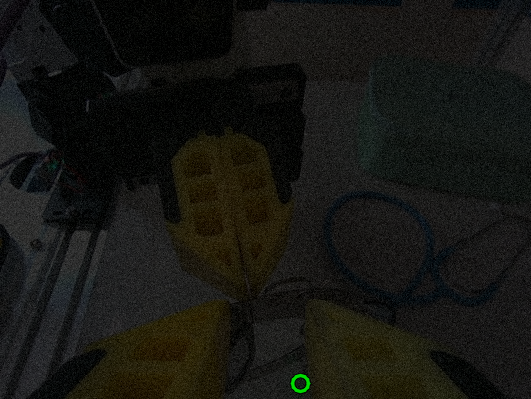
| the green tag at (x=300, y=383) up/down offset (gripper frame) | down 198 millimeters |
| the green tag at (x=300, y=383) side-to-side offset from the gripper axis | right 30 millimeters |
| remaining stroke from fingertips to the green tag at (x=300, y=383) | 112 millimeters |
